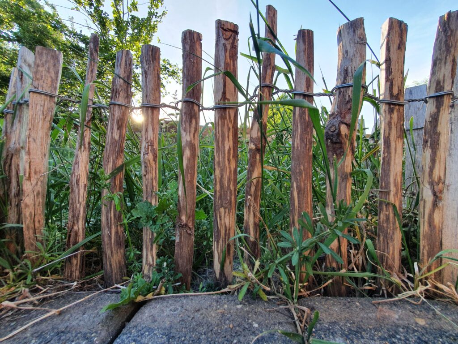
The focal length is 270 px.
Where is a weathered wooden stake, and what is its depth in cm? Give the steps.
Pixel: (343, 130)
Opposite edges: (334, 295), (352, 20)
Apparent size = √((352 − 334)² + (295 − 20)²) = 276 px
Real size ≈ 52.0 cm
Depth = focal length × real size ÷ apparent size = 270 × 52.0 ÷ 276 = 50.9 cm
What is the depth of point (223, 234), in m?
0.537
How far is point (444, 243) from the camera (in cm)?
52.3
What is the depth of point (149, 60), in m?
0.552
